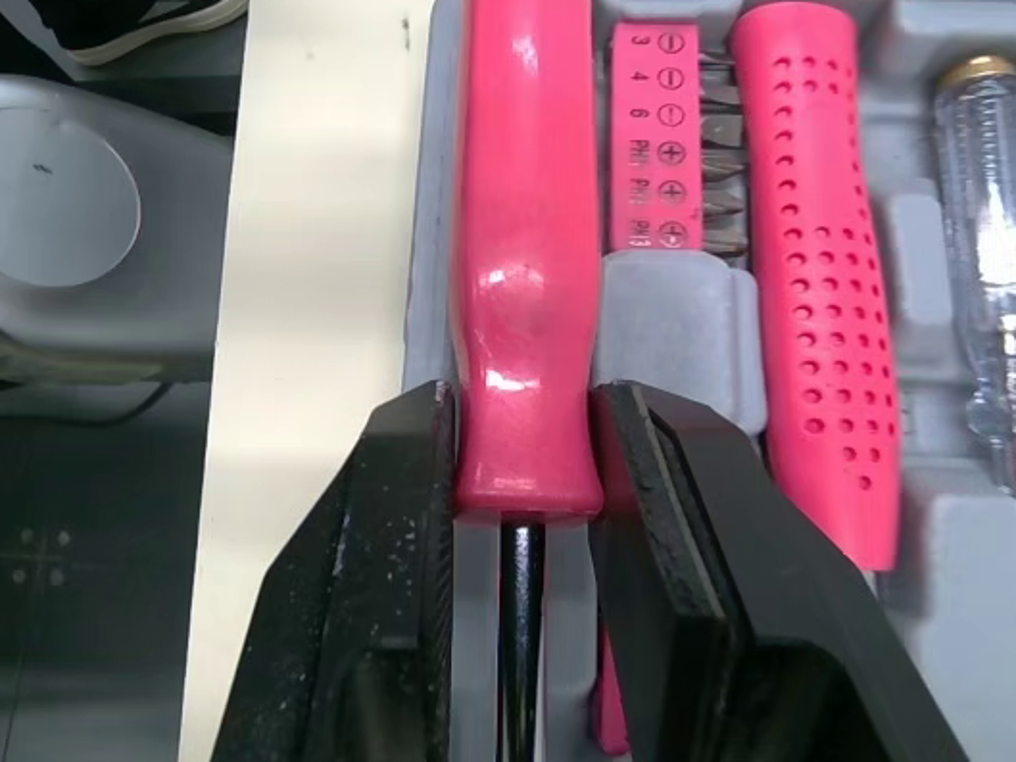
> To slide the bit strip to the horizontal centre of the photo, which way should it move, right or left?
left
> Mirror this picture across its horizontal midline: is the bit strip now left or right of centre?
right
